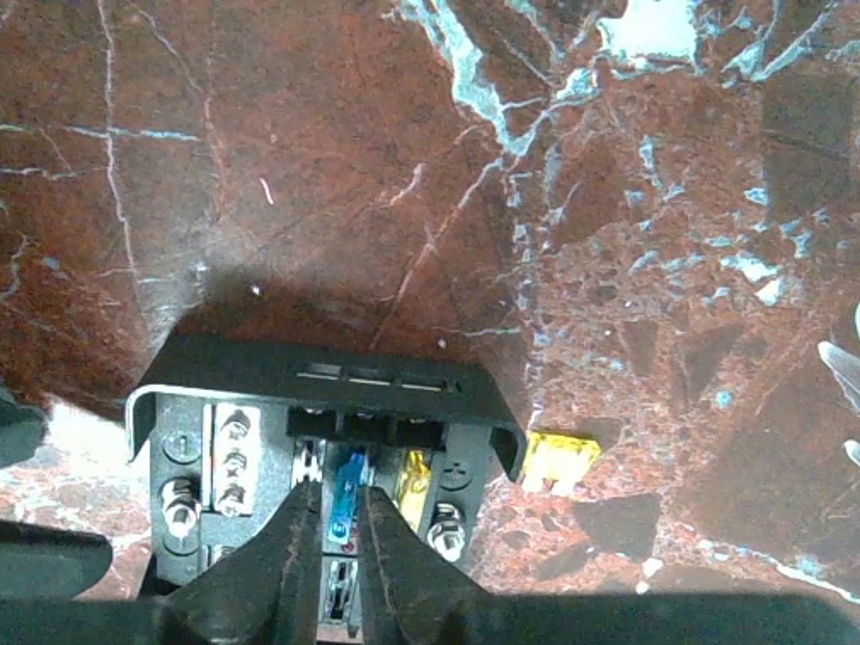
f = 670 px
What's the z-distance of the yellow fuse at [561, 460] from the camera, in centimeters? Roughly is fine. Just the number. 18
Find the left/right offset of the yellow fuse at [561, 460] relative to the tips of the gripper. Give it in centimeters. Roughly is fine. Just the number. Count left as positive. -7
